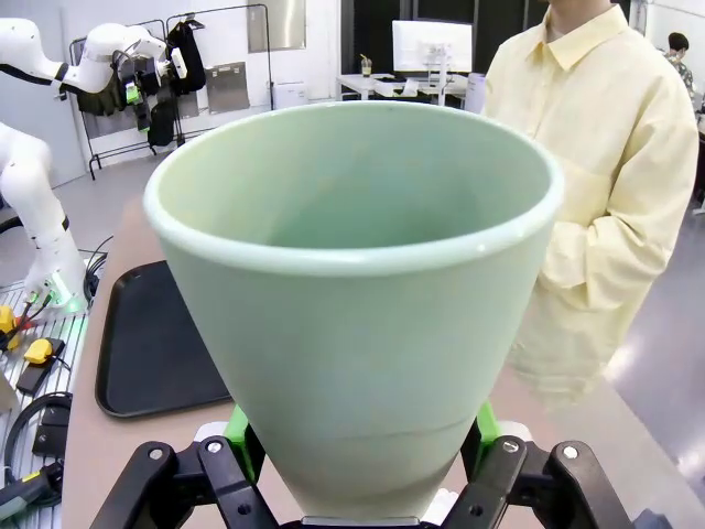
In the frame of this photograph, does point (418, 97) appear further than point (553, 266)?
Yes

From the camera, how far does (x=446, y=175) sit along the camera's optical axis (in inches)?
4.26

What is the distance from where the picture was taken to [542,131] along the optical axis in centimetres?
55.3

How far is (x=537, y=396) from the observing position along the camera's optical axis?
73.1 centimetres

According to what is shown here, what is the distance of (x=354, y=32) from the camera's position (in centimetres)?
381.2

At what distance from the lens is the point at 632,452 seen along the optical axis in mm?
1194

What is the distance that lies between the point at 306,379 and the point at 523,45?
721mm

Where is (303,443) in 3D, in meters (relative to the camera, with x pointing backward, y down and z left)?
(-0.085, 0.037, 0.012)

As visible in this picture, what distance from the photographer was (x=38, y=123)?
9.722 feet

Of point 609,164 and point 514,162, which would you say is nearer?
point 514,162

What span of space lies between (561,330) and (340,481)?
2.137ft

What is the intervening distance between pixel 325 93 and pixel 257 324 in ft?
14.833

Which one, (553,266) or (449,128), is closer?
(449,128)

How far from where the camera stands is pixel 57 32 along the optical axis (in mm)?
2553

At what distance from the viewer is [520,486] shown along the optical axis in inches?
3.57

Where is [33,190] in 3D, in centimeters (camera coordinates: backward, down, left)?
(-62.3, -18.6, 66.5)

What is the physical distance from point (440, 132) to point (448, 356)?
0.216ft

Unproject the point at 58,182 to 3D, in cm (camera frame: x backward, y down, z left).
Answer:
(-341.3, -105.5, 320.6)

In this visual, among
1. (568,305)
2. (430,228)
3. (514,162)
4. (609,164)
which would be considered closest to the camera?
(514,162)

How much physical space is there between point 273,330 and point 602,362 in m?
0.793

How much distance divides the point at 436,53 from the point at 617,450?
286.4cm

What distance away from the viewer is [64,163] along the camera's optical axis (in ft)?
10.950

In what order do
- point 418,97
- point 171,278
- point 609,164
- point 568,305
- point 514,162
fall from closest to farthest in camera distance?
point 514,162 < point 609,164 < point 568,305 < point 171,278 < point 418,97
